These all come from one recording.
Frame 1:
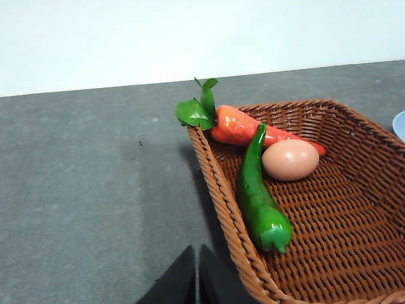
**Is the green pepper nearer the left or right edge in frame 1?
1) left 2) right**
2) right

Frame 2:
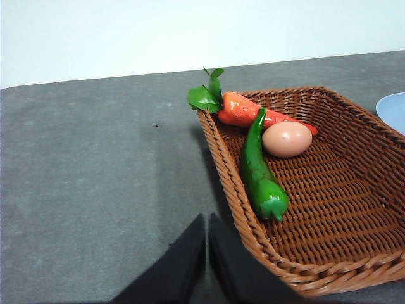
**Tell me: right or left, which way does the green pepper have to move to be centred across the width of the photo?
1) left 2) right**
1) left

